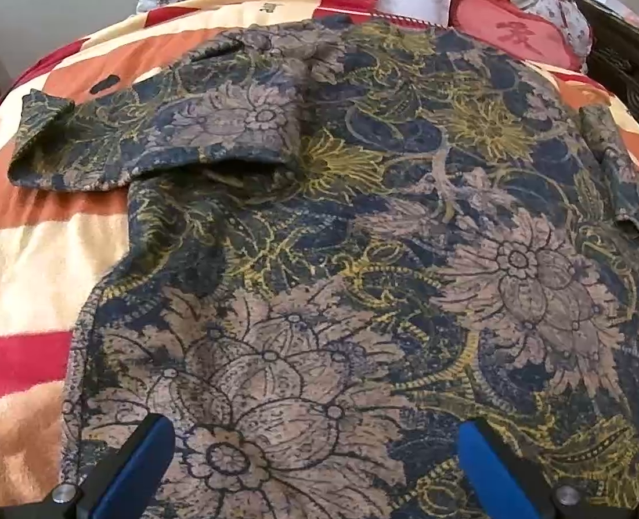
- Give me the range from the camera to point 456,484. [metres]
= 0.116
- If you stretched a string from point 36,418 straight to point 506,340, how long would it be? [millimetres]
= 237
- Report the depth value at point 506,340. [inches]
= 6.2
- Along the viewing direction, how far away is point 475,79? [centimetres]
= 29.0
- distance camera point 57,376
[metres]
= 0.132
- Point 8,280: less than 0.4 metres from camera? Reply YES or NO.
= YES
